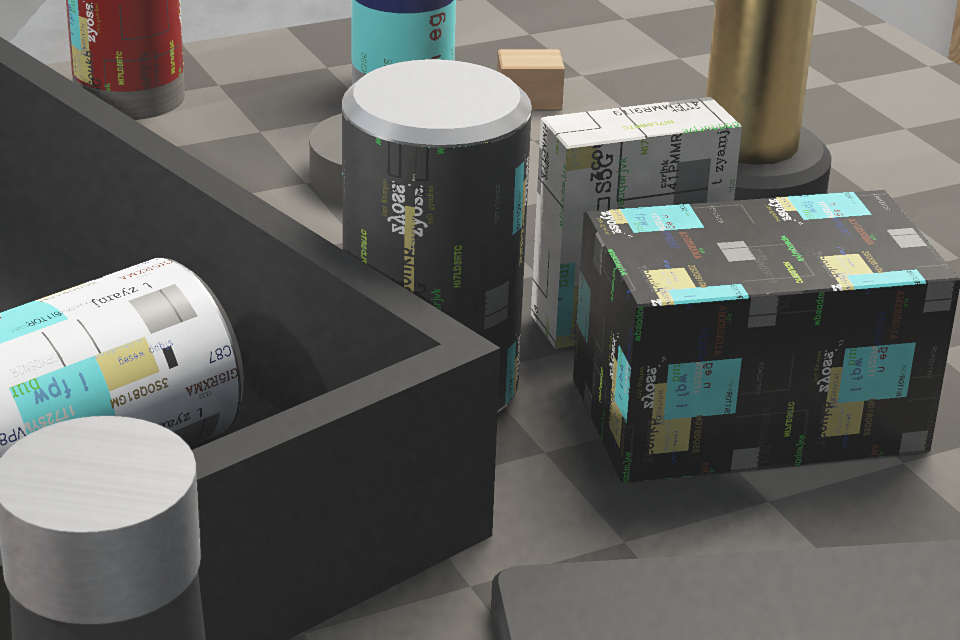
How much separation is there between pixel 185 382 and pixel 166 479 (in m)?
0.368

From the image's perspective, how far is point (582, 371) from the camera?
0.732 metres

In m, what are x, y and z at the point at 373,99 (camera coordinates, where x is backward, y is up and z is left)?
(-0.672, 0.076, 0.037)

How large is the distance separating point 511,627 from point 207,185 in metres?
0.213

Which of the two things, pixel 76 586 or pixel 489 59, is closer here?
pixel 76 586

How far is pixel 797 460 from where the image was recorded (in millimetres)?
702

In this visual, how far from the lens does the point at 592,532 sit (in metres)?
0.667

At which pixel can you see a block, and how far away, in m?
[535,75], 0.948 m

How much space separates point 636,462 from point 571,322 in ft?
0.303

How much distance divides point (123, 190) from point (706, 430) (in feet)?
0.807

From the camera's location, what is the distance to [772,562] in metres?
0.636

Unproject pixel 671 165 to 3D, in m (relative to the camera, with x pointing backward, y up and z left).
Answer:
(-0.742, 0.059, -0.073)

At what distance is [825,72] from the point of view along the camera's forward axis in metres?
1.010

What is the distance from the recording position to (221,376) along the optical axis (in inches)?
26.19

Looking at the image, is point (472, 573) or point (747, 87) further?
point (747, 87)

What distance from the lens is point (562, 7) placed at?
3.530 feet

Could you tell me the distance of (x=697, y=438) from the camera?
68.8cm

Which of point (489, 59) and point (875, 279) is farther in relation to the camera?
point (489, 59)
